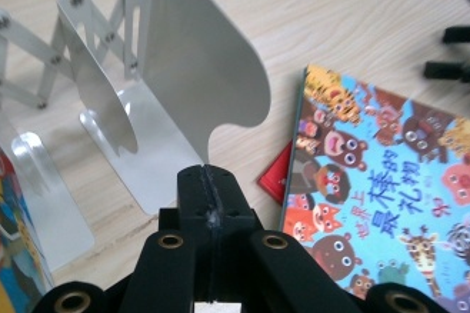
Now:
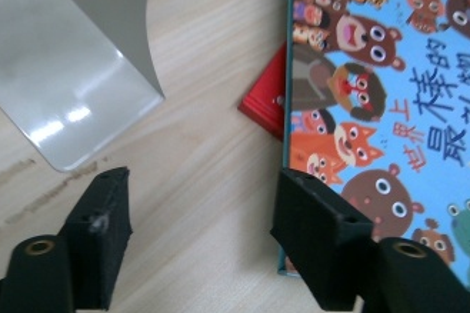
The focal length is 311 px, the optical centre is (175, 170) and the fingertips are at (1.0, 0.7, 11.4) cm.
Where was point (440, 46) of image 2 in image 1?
[393, 155]
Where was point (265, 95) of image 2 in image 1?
[274, 176]
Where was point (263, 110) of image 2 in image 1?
[272, 187]
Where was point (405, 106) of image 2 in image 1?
[361, 195]
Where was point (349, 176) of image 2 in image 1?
[318, 237]
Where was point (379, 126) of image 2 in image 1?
[342, 207]
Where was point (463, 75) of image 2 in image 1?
[405, 177]
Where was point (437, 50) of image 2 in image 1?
[391, 158]
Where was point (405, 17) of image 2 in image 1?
[372, 134]
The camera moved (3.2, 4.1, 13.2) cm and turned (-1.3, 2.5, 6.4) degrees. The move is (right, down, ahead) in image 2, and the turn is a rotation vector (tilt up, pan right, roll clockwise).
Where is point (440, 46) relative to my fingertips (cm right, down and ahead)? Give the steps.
In image 1: (393, 155)
Lens distortion: small
Without the rotation = (393, 155) rotated by (1.3, -2.5, -6.4) degrees = (371, 126)
Shift in y = 126 − 46 = 80 px
Pixels from centre = 126 − 170 = -44 px
Depth = (focal length × move down − pixels from centre × move ahead) / shift = (311 × 4.1 − (-44) × 13.2) / 80 = (1275.1 − (-580.8)) / 80 = 1855.9 / 80 = 23.2 cm
Right of the camera ≈ 20.0 cm
Down from the camera ≈ -9.3 cm
Offset = (right, down, depth) − fingertips = (20.0, -9.3, 23.2) − (1.0, 0.7, 11.4) = (19.0, -10.0, 11.8) cm
Between the fingers? no
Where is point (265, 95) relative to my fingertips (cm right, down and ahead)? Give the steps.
In image 1: (274, 176)
Lens distortion: small
Without the rotation = (274, 176) rotated by (1.3, -2.5, -6.4) degrees = (259, 159)
Shift in y = 159 − 95 = 64 px
Pixels from centre = 159 − 170 = -11 px
Depth = (focal length × move down − pixels from centre × move ahead) / shift = (311 × 4.1 − (-11) × 13.2) / 64 = (1275.1 − (-145.2)) / 64 = 1420.3 / 64 = 22.2 cm
Right of the camera = (x − centre x) × depth / focal length = (265 − 175) × 22.2 / 311 = 6.4 cm
Down from the camera = (y − centre y) × depth / focal length = (95 − 170) × 22.2 / 311 = -5.4 cm
Offset = (right, down, depth) − fingertips = (6.4, -5.4, 22.2) − (1.0, 0.7, 11.4) = (5.4, -6.1, 10.8) cm
Between the fingers? no
